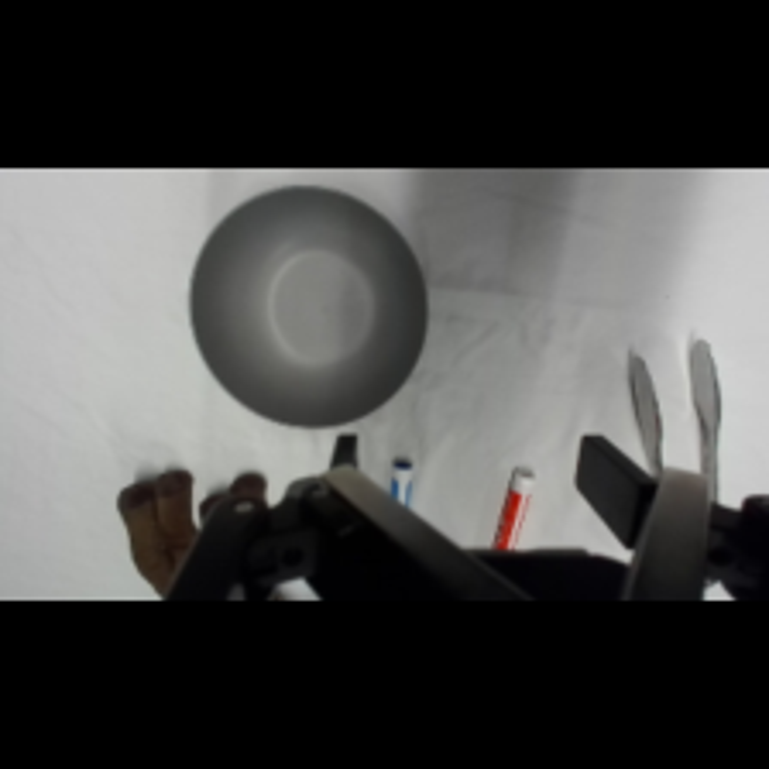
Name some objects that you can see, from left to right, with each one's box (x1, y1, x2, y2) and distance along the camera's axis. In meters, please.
- gray bowl: [192, 189, 426, 426], 0.355 m
- blue marker: [391, 460, 412, 508], 0.382 m
- red marker: [494, 467, 536, 553], 0.384 m
- silver butter knife: [632, 354, 663, 477], 0.370 m
- silver butter knife: [690, 340, 721, 501], 0.366 m

